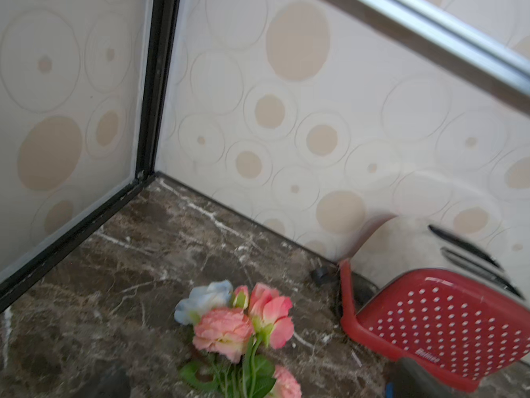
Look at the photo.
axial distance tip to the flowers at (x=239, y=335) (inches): 6.6
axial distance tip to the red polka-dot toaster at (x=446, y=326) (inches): 9.1
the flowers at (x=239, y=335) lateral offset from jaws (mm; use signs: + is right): -24
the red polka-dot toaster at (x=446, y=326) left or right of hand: right
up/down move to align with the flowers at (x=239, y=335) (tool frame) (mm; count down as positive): 170
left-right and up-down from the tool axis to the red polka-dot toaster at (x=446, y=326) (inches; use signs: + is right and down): 11.2, 8.9
